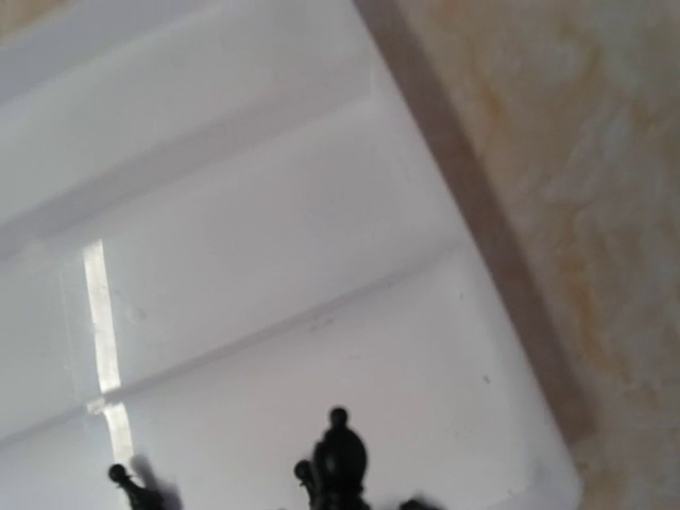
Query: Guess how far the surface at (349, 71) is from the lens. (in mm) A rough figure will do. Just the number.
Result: 238
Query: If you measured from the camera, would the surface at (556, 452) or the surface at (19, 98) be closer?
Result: surface at (556, 452)
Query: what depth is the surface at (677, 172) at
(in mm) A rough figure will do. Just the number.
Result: 224
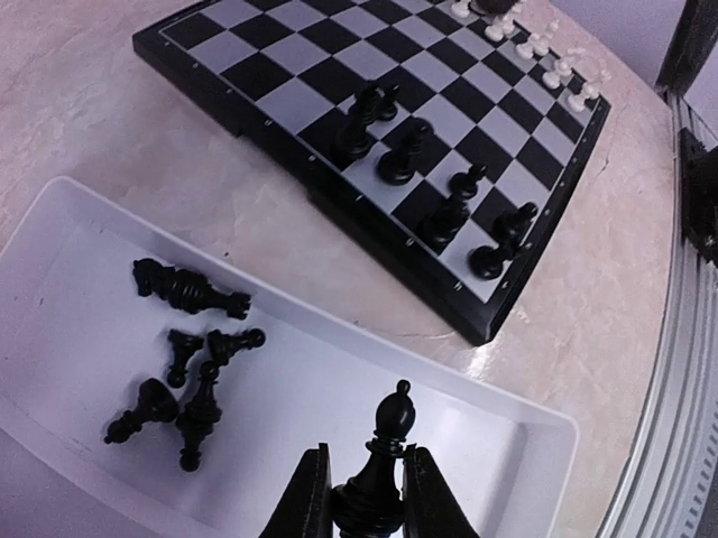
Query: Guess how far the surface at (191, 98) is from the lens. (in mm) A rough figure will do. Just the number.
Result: 203
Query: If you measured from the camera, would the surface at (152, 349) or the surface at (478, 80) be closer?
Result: surface at (152, 349)
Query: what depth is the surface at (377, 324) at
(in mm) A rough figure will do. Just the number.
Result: 188
